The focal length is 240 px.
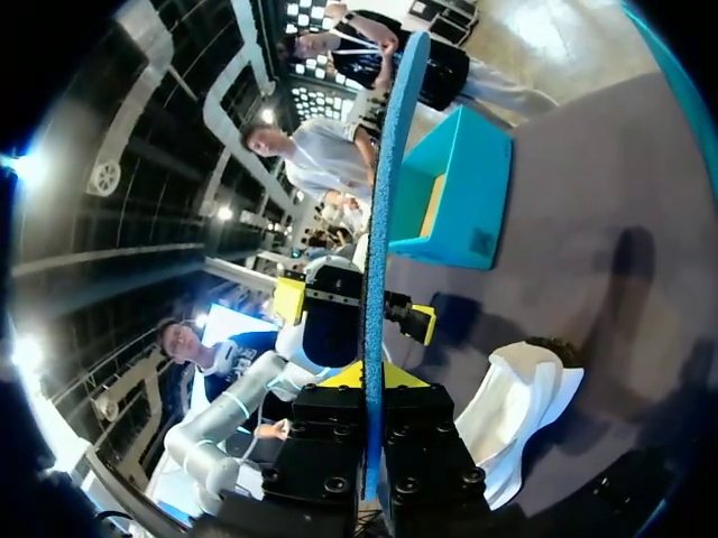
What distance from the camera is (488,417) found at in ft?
0.70

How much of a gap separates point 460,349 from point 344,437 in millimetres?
394

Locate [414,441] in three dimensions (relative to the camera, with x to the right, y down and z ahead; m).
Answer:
(0.012, 0.052, 0.060)

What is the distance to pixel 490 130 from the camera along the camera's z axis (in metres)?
0.37

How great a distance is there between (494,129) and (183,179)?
229.89 inches

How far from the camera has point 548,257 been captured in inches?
10.85

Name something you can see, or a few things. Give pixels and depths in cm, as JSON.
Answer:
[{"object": "insole", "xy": [381, 212], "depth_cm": 7.4}]

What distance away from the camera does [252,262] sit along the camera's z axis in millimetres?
6340

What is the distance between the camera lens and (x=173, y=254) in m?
4.03

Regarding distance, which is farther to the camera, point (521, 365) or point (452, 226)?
point (452, 226)

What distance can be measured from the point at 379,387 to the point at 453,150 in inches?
15.57

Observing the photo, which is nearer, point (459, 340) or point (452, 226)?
point (452, 226)

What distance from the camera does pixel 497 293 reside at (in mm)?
363

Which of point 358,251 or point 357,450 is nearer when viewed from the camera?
point 357,450

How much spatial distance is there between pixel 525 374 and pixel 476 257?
0.25 metres

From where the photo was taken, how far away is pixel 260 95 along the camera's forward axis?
4.47 meters

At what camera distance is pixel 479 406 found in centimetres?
22.0

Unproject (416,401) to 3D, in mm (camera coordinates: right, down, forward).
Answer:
(15, 44, 73)
